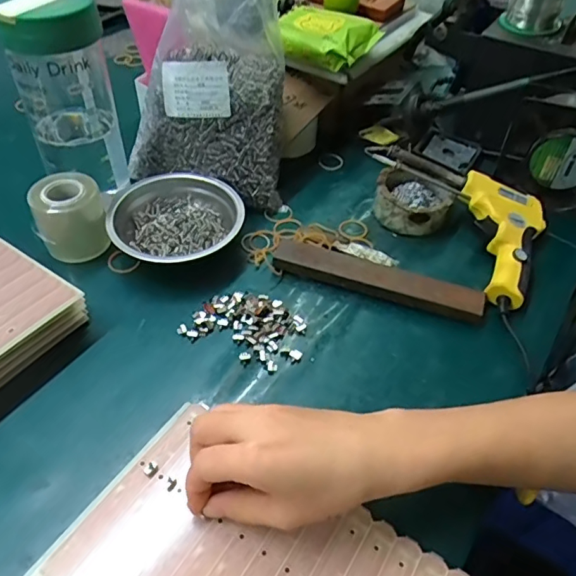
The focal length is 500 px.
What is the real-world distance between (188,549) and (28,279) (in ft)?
0.828

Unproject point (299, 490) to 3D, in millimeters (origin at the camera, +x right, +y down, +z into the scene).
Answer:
(6, 110, 270)

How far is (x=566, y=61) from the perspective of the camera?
518 millimetres

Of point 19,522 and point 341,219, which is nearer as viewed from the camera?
point 19,522

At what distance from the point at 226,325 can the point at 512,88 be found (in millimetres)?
380

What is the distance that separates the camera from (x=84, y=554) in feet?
1.006

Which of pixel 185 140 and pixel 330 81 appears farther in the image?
pixel 330 81

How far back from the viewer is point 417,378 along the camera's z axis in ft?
1.329

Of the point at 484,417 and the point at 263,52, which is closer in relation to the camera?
the point at 484,417

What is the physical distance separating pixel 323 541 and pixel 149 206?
1.195 feet

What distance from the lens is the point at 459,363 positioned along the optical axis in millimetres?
416

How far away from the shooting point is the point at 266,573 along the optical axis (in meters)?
0.301

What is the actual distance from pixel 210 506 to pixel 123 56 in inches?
29.34

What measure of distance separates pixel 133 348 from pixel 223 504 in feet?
0.557

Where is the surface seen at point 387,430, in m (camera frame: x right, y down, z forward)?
(0.059, 0.084, 0.294)

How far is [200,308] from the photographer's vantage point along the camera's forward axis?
0.449 m

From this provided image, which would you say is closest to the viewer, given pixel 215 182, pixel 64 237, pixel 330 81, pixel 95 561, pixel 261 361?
pixel 95 561

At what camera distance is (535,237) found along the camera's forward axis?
0.517m

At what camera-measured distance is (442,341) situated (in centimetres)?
43.2

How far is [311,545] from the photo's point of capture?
313 mm

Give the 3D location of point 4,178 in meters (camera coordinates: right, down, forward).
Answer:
(-0.332, -0.128, 0.583)

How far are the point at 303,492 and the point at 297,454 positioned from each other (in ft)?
0.067

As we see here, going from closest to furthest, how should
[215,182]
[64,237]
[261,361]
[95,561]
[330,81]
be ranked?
[95,561] < [261,361] < [64,237] < [215,182] < [330,81]
